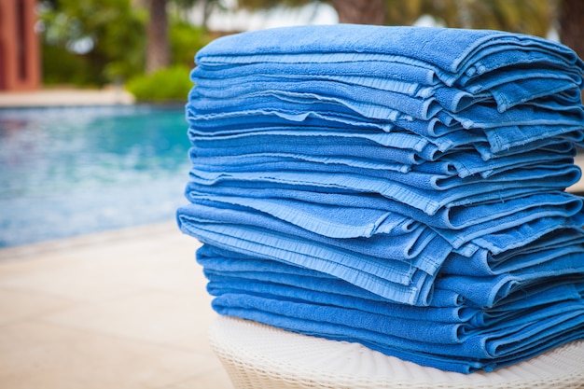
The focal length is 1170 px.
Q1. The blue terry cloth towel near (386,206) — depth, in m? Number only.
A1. 1.38

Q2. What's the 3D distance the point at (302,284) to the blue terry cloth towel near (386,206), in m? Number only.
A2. 0.16

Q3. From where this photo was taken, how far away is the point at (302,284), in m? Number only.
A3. 1.47

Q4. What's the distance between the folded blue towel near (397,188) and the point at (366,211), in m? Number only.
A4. 0.05

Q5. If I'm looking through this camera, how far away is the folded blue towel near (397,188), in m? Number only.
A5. 1.36

